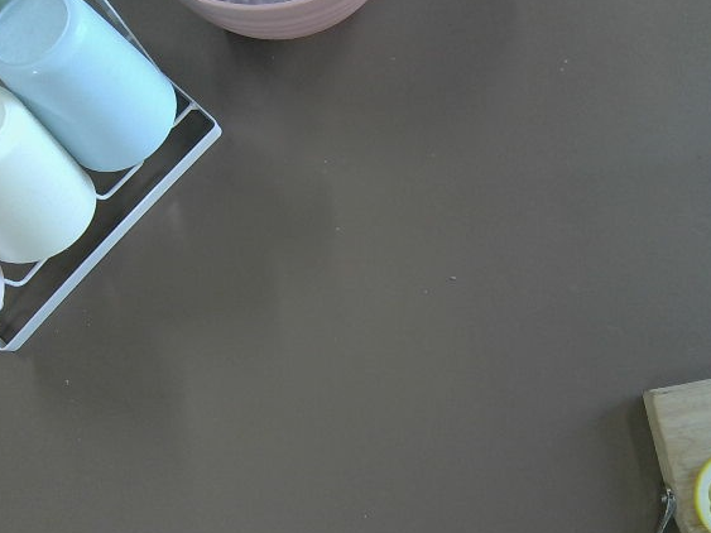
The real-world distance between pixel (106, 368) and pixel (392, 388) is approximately 206 millimeters.
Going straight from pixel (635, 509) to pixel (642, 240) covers 182 millimeters.
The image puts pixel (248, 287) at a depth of 426 millimeters.
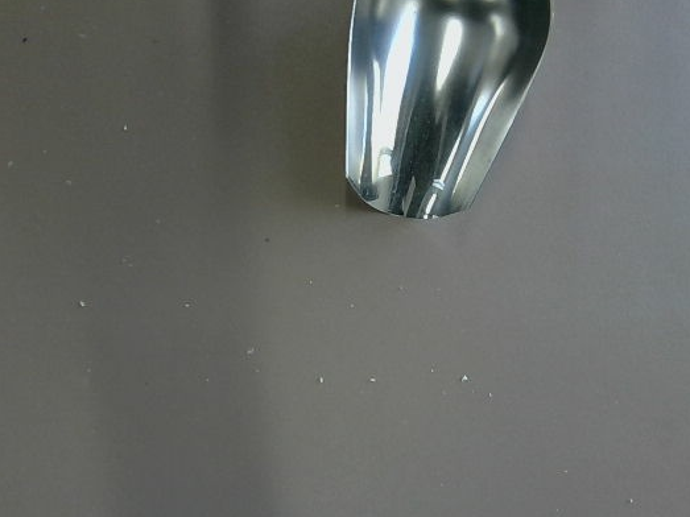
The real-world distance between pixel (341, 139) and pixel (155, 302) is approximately 136 millimeters.
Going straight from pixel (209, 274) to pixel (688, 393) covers 280 millimeters.
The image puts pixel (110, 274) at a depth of 338 millimeters.
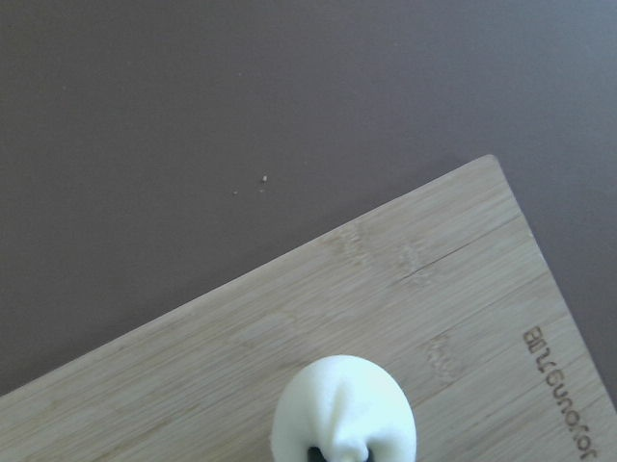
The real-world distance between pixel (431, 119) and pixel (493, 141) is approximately 37 millimeters.
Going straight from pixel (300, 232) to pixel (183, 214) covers 55 millimeters.
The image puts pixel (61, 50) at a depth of 204 millimeters.
